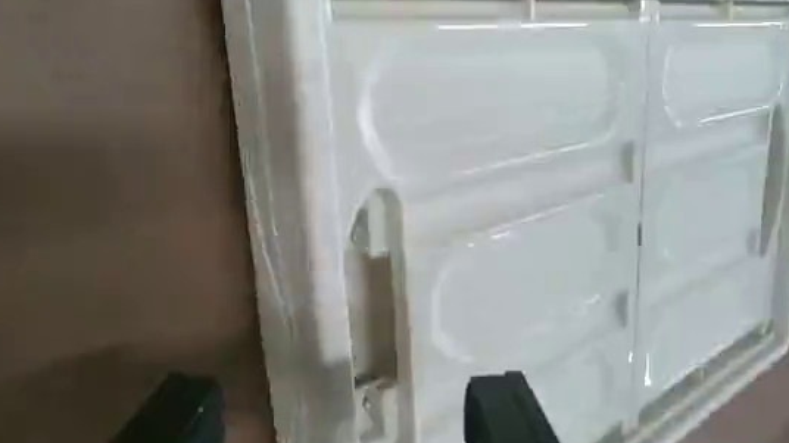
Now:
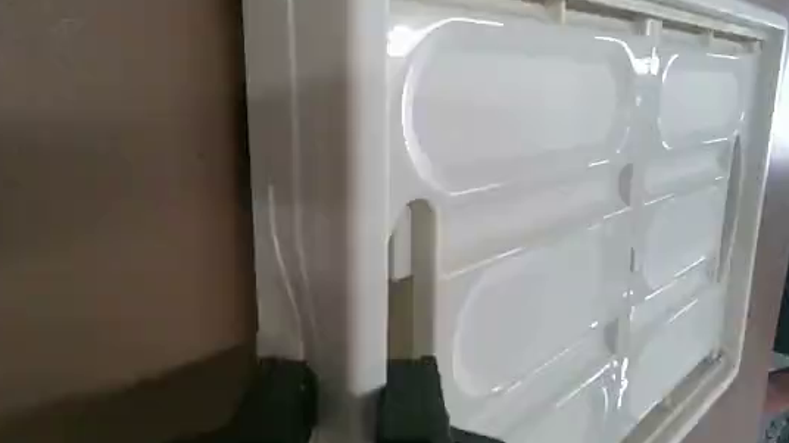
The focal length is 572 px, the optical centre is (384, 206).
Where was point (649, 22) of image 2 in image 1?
[644, 4]
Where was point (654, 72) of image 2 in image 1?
[654, 52]
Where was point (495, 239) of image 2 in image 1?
[470, 219]
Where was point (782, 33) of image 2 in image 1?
out of view
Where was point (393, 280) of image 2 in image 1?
[371, 257]
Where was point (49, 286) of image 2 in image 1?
[83, 266]
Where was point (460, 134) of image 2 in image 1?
[423, 129]
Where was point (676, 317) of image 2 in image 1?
[705, 290]
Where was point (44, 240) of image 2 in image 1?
[77, 232]
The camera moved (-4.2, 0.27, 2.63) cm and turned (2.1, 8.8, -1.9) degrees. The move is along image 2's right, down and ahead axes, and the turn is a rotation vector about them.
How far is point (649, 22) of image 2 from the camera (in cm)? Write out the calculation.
Same point in image 1: (644, 4)
Lens distortion: small
With the camera's turn undone = (644, 4) rotated by (-2.1, -8.8, 1.9) degrees = (548, 44)
Shift in x = 548 - 649 = -101 px
Pixels from centre = 548 - 384 = 164 px
Depth = (focal length × move right - pixels from centre × move ahead) / shift = (572 × (-4.2) - 164 × 2.63) / (-101) = (-2402.4 - 431.32) / (-101) = -2833.72 / (-101) = 28.1 cm
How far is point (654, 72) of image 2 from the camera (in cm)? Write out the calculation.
Same point in image 1: (654, 52)
Lens distortion: small
With the camera's turn undone = (654, 52) rotated by (-2.1, -8.8, 1.9) degrees = (556, 89)
Shift in x = 556 - 654 = -98 px
Pixels from centre = 556 - 384 = 172 px
Depth = (focal length × move right - pixels from centre × move ahead) / shift = (572 × (-4.2) - 172 × 2.63) / (-98) = (-2402.4 - 452.36) / (-98) = -2854.76 / (-98) = 29.1 cm
